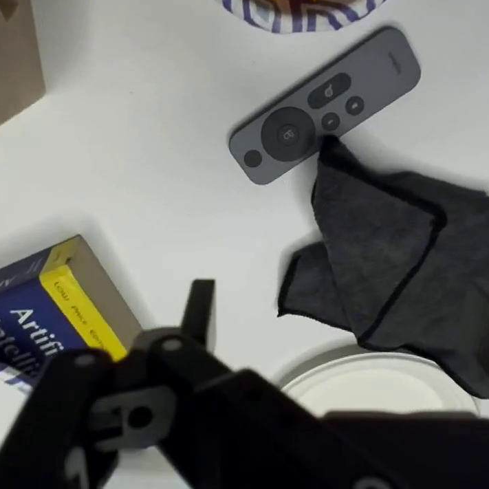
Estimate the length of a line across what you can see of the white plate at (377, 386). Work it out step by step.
True size ~ 15.6 cm
Edges: (287, 384), (456, 383)
Apparent size = sqrt((456 - 287)**2 + (384 - 383)**2) = 169 px
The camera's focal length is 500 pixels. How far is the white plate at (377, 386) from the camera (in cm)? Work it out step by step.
Depth = focal length * true size / apparent size = 500 * 15.6 / 169 = 46.2 cm
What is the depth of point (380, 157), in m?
0.376
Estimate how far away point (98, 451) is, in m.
0.111
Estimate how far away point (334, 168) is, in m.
0.350
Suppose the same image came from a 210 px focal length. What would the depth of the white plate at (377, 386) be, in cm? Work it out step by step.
Depth = focal length * true size / apparent size = 210 * 15.6 / 169 = 19.4 cm
